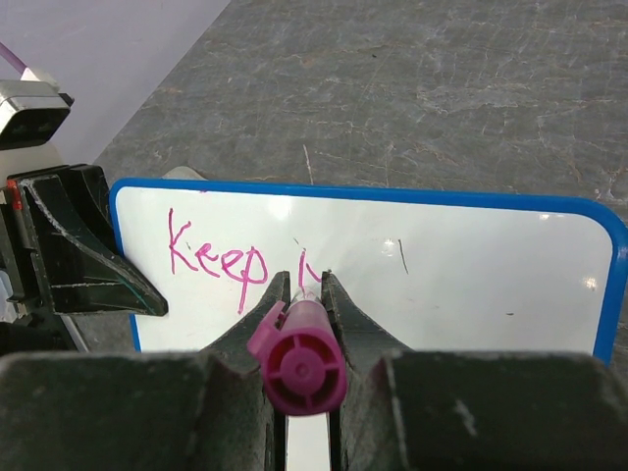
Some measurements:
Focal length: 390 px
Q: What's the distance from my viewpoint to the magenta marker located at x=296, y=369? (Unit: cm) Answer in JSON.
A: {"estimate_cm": 7.4}
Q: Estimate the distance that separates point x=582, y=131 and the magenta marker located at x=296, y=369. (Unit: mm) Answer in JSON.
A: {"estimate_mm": 344}
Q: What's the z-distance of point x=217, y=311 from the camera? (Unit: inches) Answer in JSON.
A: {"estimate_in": 10.0}
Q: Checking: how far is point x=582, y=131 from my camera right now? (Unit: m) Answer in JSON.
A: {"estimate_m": 0.310}
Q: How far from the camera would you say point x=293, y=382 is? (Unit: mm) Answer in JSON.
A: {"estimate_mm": 73}
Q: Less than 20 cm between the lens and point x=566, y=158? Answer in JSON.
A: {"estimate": false}
